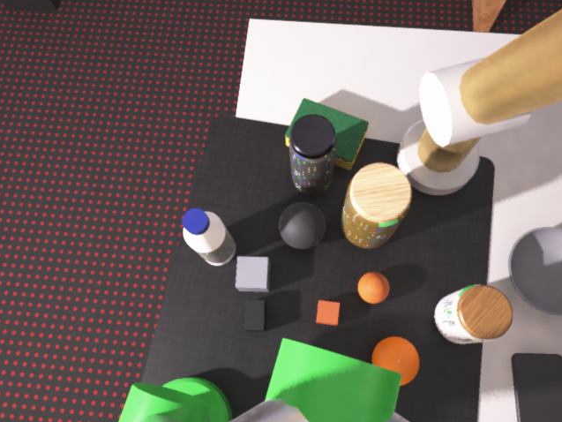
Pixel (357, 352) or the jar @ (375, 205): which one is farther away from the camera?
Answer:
Pixel (357, 352).
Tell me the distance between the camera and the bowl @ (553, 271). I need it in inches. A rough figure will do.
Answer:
27 in.
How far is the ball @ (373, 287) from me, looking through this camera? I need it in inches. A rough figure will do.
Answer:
26 in.
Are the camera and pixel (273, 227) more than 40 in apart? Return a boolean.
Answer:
False
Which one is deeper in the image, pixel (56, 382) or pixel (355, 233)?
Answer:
Pixel (56, 382).
